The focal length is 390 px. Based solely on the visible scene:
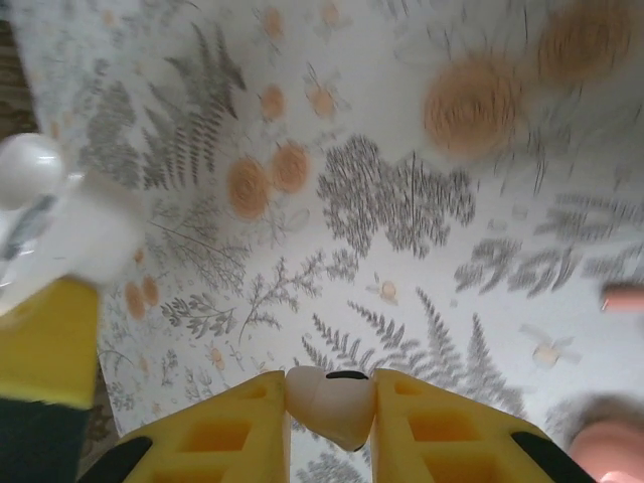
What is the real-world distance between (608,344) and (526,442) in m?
0.108

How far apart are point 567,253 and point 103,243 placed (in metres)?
0.167

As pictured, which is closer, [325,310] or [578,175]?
[578,175]

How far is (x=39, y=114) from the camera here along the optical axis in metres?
0.487

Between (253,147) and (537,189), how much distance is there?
16.4cm

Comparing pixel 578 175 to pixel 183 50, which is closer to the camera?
pixel 578 175

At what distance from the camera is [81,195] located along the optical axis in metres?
0.126

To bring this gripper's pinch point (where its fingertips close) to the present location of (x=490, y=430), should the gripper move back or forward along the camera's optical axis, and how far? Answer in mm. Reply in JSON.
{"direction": "back", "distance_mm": 30}

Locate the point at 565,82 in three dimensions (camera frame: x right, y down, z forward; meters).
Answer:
(0.085, -0.056, 0.138)

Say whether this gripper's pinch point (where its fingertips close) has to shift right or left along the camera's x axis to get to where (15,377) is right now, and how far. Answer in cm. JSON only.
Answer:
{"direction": "left", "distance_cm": 9.0}

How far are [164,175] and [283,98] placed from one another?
0.478 feet

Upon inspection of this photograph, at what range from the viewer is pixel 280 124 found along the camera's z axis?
0.228 m

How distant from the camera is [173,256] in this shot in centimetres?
32.8

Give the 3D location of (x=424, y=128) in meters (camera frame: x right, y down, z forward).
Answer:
(0.044, -0.050, 0.173)

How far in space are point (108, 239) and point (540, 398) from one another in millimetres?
177

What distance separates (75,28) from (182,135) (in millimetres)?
211

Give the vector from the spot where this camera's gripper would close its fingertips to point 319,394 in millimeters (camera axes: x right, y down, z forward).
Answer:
(-2, -4, -12)

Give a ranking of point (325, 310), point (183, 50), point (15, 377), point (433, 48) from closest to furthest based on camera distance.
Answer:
point (15, 377)
point (433, 48)
point (325, 310)
point (183, 50)

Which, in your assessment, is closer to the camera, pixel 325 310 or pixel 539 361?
pixel 539 361

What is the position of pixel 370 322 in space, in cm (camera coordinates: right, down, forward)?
(2.4, 4.3, 20.8)

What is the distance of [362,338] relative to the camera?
8.38 inches

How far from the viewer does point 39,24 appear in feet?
1.449

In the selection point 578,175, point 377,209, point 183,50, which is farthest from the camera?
point 183,50

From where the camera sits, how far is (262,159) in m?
0.242

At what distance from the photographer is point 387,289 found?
0.650 ft

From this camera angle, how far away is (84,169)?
0.430ft

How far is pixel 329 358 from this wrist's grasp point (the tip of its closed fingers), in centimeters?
14.2
